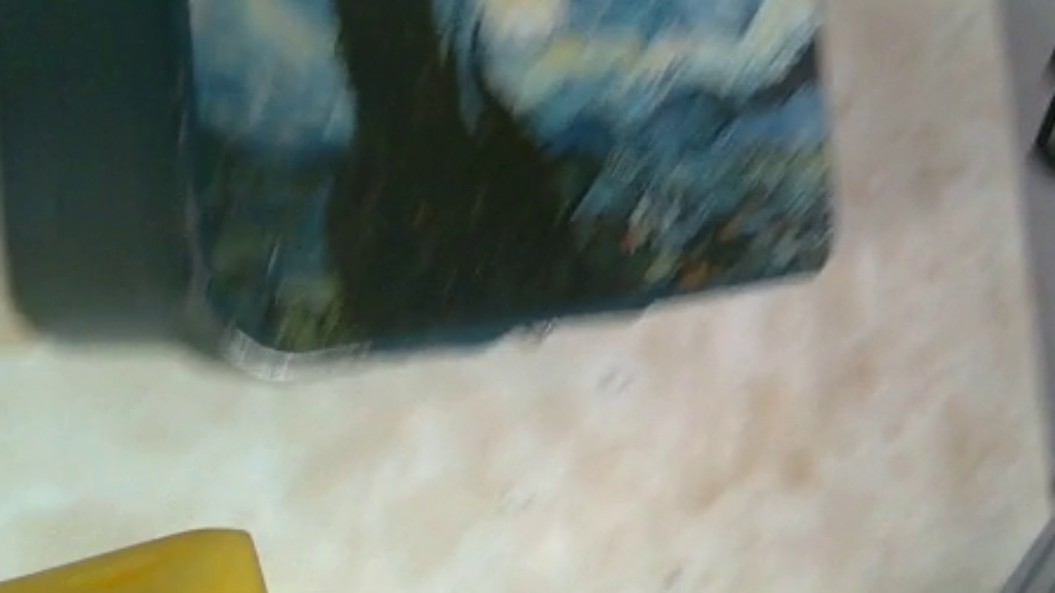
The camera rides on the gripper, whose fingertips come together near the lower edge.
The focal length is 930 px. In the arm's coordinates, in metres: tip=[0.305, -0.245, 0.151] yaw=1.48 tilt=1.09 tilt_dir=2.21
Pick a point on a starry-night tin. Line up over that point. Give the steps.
Starry-night tin: pixel (498, 1)
Spot straight below the gripper: (85, 501)
Error right in the picture ≈ 0.023 m
Error up in the picture ≈ 0.086 m
Picture right, in the arm's axes = (cos(yaw), sin(yaw)) = (cos(1.48), sin(1.48)) = (0.091, 0.996)
Picture up, in the arm's axes = (-sin(yaw), cos(yaw)) = (-0.996, 0.091)
Move = error right · picture right + error up · picture up = 0.023 · (0.091, 0.996) + 0.086 · (-0.996, 0.091) = (-0.084, 0.031) m
New position = tip + move = (0.305, -0.245) + (-0.084, 0.031) = (0.221, -0.214) m
Distance to move = √((-0.084)² + 0.031²) = 0.090 m
Lined up already (within 0.02 m)? 0.090 ≥ 0.02, so no
